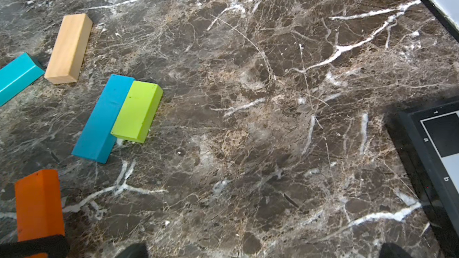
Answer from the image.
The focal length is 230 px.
**Question:** Tell me the width of the green block in the real world.
1: 0.035 m
2: 0.023 m
3: 0.016 m
4: 0.052 m
**Answer:** 1

**Question:** how long is the thing, the green block
1: 0.031 m
2: 0.062 m
**Answer:** 2

**Question:** camera to the green block distance pls
1: 0.372 m
2: 0.153 m
3: 0.580 m
4: 0.239 m
**Answer:** 4

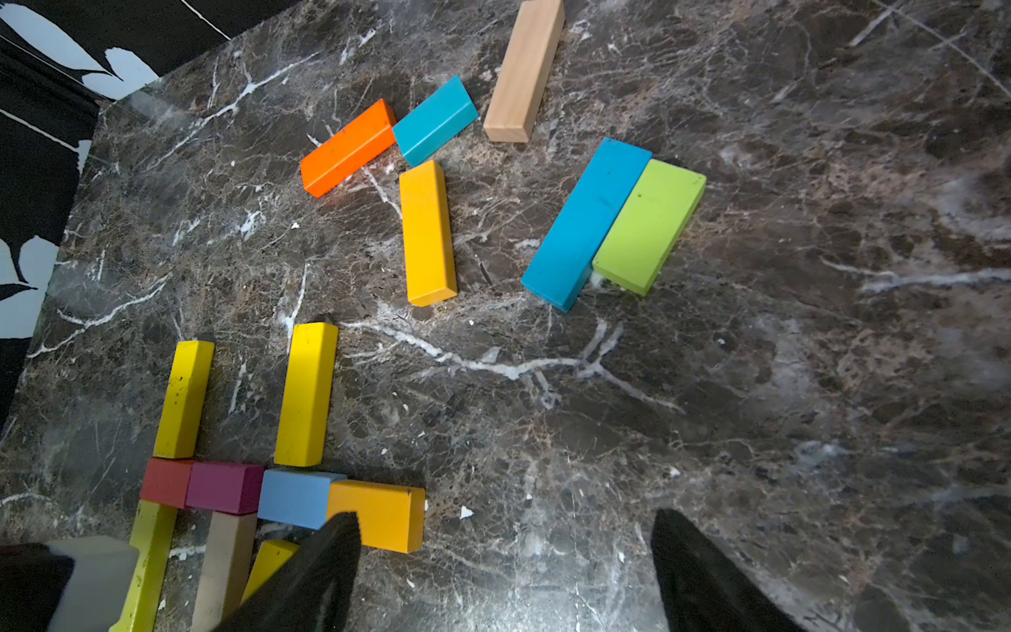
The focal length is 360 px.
**Question:** Tell me the width of the yellow bar @ 314,338 in the real world.
1: 0.033 m
2: 0.149 m
3: 0.015 m
4: 0.070 m
**Answer:** 1

**Question:** how long is the thing, the blue block @ 556,275
1: 0.054 m
2: 0.263 m
3: 0.092 m
4: 0.155 m
**Answer:** 3

**Question:** camera to the green block @ 633,253 distance pls
1: 0.181 m
2: 0.328 m
**Answer:** 1

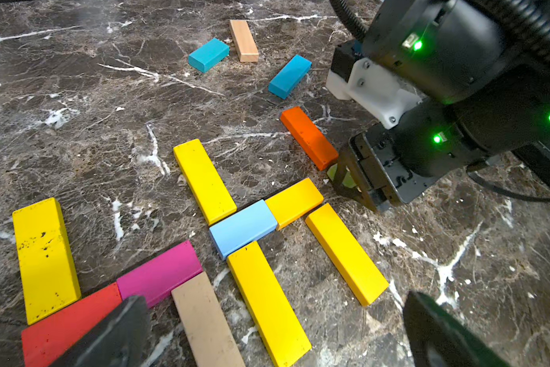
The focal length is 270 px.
**Question:** Tell me the width of the pink bar in the real world.
1: 0.061 m
2: 0.030 m
**Answer:** 2

**Question:** camera to the pink bar distance pls
1: 0.145 m
2: 0.100 m
3: 0.068 m
4: 0.211 m
**Answer:** 4

